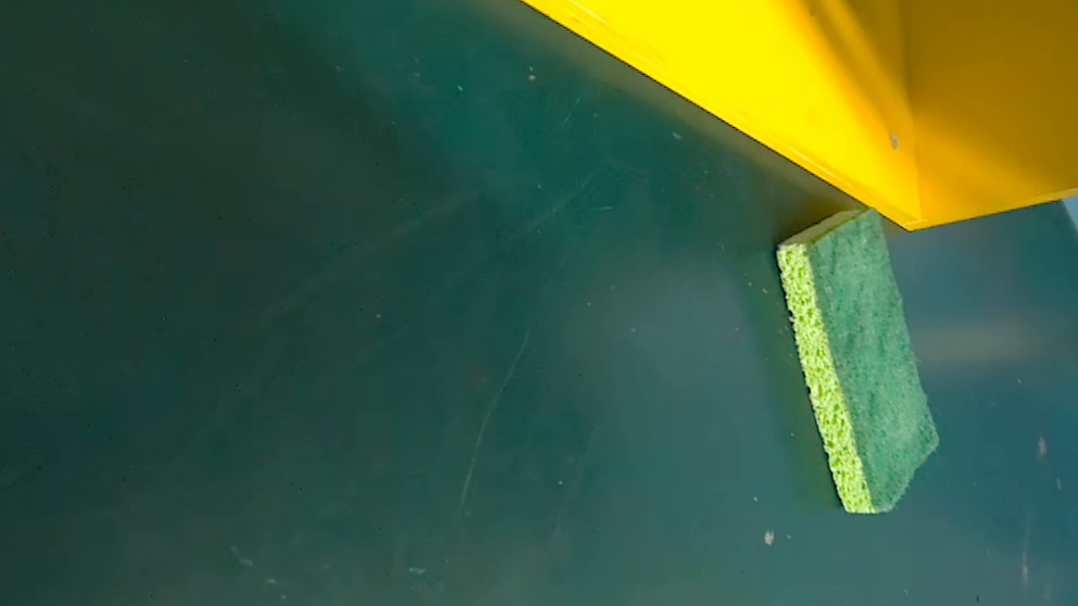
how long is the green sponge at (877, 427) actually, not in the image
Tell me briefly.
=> The overall length of the green sponge at (877, 427) works out to 4.6 inches.
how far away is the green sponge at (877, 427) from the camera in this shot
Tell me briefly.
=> The green sponge at (877, 427) appears at a camera distance of 12.4 inches.
